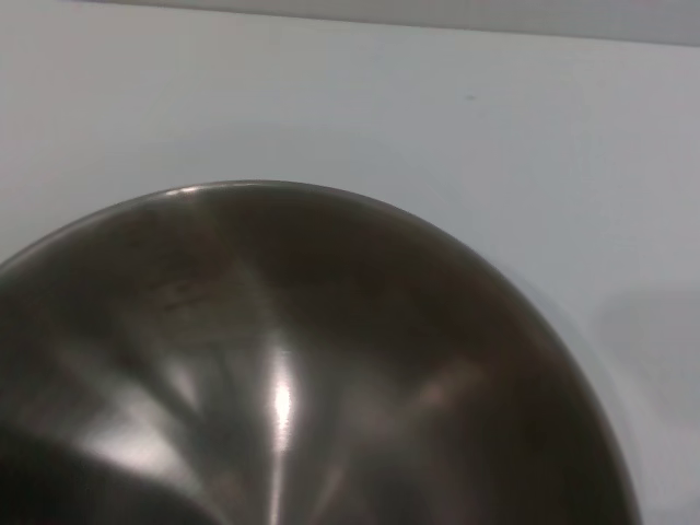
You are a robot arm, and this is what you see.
<question>Which is nearest the camera out of the surface at (x=651, y=236) and the surface at (x=65, y=67)? Reply in plain English.</question>
<answer>Between the surface at (x=651, y=236) and the surface at (x=65, y=67), the lens is nearest to the surface at (x=651, y=236).</answer>
<question>Could you estimate how far the surface at (x=79, y=116) is from the camera? Give it in mm. A rough figure will do. Reply in plain English.</question>
<answer>The scene depth at the surface at (x=79, y=116) is 331 mm.</answer>
<question>From where this photo was taken, how far away is the surface at (x=32, y=126)? Give it in mm. A rough figure will do. Reply in plain English.</question>
<answer>In camera coordinates, the surface at (x=32, y=126) has a depth of 328 mm.</answer>
<question>I'm wondering how far the surface at (x=487, y=18) is from the surface at (x=651, y=236). Give it in mm. A rough figure will do. Reply in plain English.</question>
<answer>Going straight from the surface at (x=651, y=236) to the surface at (x=487, y=18) covers 151 mm.</answer>
<question>What's the camera depth reading for the surface at (x=487, y=18)? Give it in mm. A rough figure will do. Reply in plain English.</question>
<answer>The surface at (x=487, y=18) appears at a camera distance of 360 mm.</answer>
<question>Depth estimate for the surface at (x=117, y=22), please. Give it in mm. A rough figure will do. Reply in plain English.</question>
<answer>The scene depth at the surface at (x=117, y=22) is 369 mm.</answer>
<question>What distance separates the surface at (x=79, y=116) from the surface at (x=65, y=67)? Give it in mm. A rough figure will do. Reply in plain English.</question>
<answer>As the crow flies, the surface at (x=79, y=116) to the surface at (x=65, y=67) is 38 mm.</answer>
